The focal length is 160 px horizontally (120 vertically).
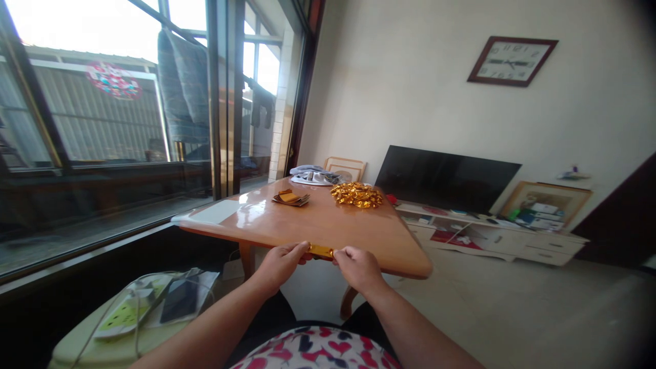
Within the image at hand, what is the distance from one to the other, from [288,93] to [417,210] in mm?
2030

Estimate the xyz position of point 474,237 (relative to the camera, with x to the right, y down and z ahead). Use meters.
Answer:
(1.646, 0.720, 1.858)

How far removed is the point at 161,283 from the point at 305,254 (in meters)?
0.606

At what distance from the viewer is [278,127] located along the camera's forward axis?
5.803ft

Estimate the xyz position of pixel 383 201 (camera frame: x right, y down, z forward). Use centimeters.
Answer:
(32.9, 10.0, 100.6)

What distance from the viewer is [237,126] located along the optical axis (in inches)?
35.09

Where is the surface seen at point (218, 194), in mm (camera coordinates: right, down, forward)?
(-736, 49, 1086)

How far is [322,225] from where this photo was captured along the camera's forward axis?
0.599m

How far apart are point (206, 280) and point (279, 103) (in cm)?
188.2

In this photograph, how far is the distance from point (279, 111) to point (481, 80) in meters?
1.864

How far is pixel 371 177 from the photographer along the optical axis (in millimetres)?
1934

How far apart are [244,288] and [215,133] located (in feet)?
3.409

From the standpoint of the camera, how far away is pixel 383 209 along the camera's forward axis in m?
0.883

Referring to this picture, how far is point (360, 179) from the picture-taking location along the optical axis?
200.0 centimetres

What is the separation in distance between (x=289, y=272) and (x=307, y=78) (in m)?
1.958

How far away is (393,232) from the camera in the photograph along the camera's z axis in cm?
61.1

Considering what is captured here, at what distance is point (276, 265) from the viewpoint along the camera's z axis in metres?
0.285

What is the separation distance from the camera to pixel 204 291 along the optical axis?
577 millimetres
